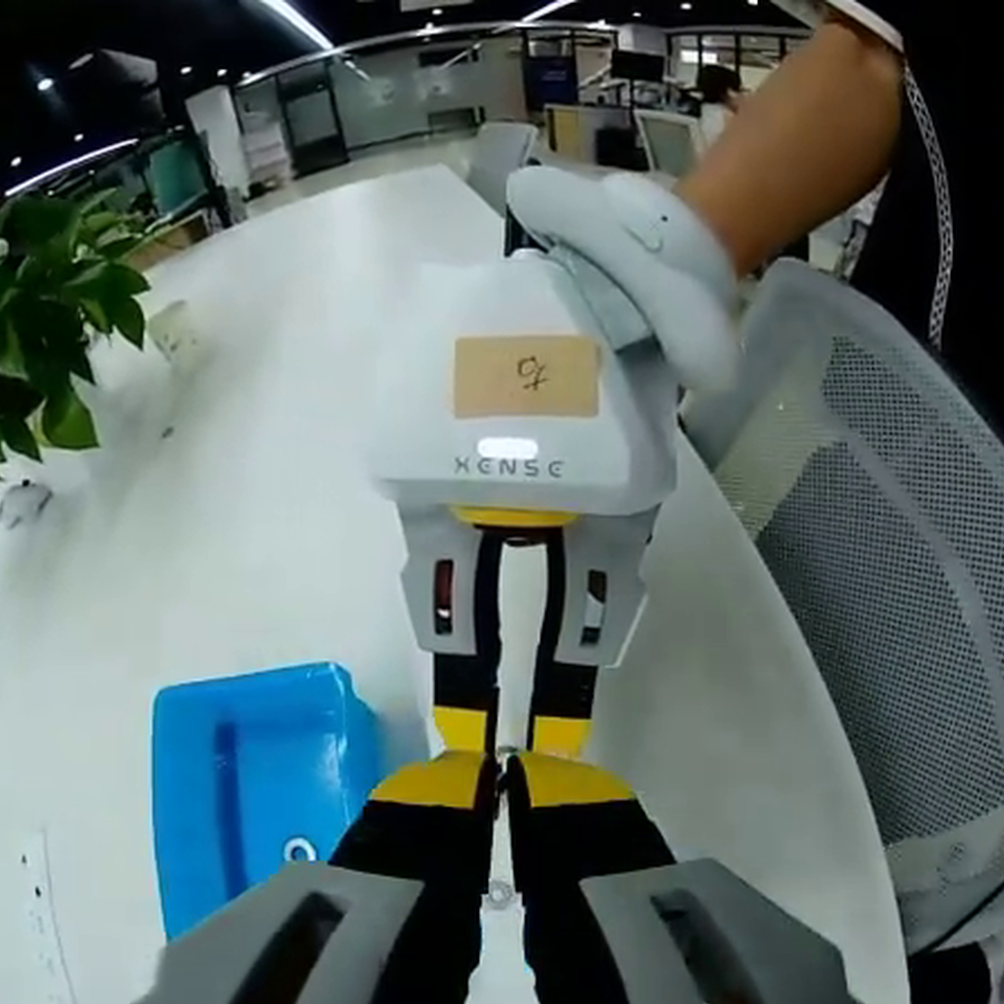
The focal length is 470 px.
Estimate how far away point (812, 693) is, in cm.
21.6
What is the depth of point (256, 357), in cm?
48.4
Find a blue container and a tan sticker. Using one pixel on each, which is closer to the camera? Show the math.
Blue container: at (261, 756), depth ≈ 22.7 cm
Tan sticker: at (505, 375), depth ≈ 8.0 cm
Comparison: 8.0 < 22.7
Closer: tan sticker
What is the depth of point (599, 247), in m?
0.073
